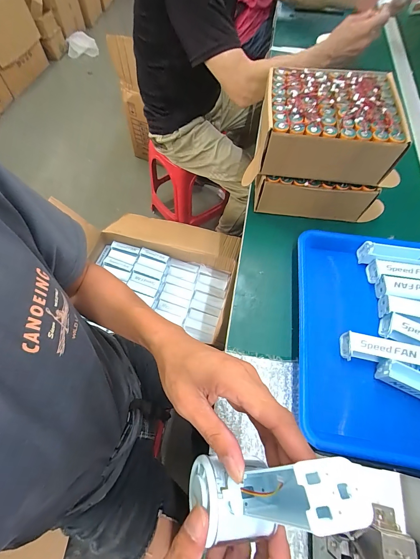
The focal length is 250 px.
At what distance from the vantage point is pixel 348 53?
0.692 m

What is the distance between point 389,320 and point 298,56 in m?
0.689

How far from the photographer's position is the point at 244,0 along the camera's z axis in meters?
1.249

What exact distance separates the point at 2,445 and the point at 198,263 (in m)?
0.744

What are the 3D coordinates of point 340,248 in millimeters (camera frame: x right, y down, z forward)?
(223, -49, 467)

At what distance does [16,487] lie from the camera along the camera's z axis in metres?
0.201

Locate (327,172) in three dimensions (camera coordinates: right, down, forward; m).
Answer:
(0.181, -0.164, 0.428)

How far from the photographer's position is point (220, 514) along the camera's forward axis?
174 millimetres

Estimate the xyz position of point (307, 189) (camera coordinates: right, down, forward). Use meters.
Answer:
(0.159, -0.147, 0.451)

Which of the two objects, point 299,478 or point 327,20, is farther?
point 327,20

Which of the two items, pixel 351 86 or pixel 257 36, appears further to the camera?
pixel 257 36

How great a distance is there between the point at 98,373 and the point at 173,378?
0.496 ft

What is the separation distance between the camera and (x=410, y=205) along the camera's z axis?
0.512m

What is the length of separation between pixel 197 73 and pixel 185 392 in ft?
2.843

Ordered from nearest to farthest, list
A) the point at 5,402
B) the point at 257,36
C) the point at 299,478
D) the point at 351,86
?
the point at 299,478, the point at 5,402, the point at 351,86, the point at 257,36

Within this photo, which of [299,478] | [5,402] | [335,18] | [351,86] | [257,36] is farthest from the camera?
[257,36]

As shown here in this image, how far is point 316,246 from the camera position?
1.541 ft

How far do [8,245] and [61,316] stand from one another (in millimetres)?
80

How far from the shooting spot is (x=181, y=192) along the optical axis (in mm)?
1242

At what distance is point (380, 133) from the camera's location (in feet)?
1.261

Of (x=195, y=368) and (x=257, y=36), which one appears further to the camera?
(x=257, y=36)

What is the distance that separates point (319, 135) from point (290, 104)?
72 mm

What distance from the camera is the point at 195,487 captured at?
20.1cm
